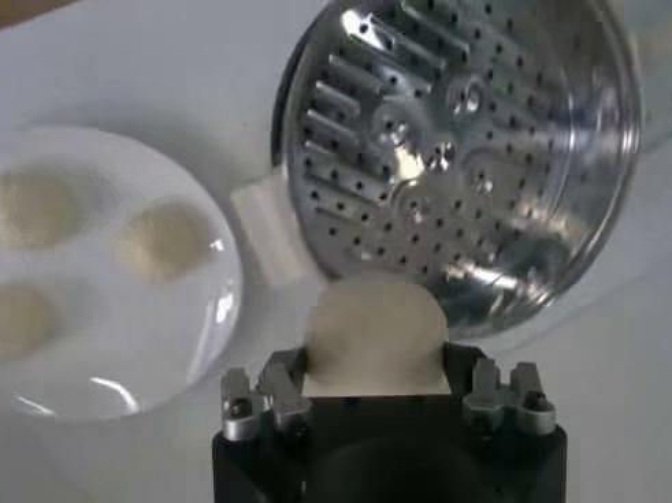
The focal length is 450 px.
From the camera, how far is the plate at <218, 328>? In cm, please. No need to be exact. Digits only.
53
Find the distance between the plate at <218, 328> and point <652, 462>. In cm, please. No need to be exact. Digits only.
62
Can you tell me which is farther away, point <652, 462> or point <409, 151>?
point <652, 462>
